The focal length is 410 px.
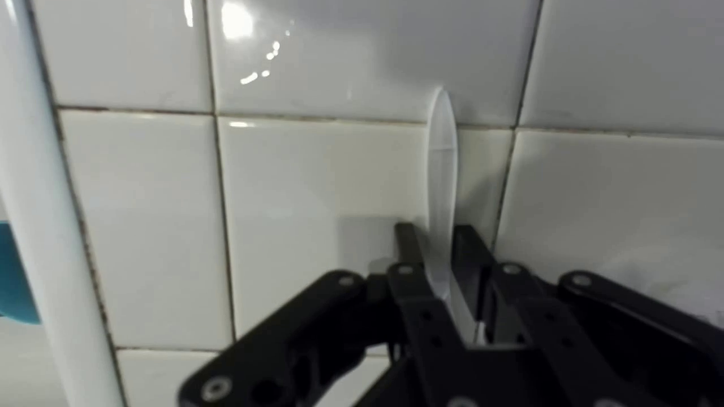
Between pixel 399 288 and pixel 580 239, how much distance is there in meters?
0.102

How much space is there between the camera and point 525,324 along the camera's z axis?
0.097 m

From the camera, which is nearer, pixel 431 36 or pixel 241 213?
pixel 431 36

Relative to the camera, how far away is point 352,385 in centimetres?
21.0

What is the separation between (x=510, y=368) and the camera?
8.9cm

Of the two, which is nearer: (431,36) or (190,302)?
(431,36)

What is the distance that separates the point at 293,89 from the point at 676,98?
0.142 meters

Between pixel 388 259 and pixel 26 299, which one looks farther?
pixel 26 299

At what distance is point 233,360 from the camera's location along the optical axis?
0.089 metres

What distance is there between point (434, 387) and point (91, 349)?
19.3cm

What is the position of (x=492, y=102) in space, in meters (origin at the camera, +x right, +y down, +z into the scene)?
(0.048, -0.038, 0.154)

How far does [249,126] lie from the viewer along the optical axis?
15.7 centimetres

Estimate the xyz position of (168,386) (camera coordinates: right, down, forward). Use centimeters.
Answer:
(-9.9, 9.3, 21.0)

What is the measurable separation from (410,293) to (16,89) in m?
0.154

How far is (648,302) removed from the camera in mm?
111

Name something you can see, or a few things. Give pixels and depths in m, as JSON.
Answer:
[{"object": "knife", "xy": [442, 181], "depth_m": 0.165}, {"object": "counter", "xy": [283, 186], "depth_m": 0.167}]

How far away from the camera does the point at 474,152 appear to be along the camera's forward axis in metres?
0.162

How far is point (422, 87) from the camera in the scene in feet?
0.498
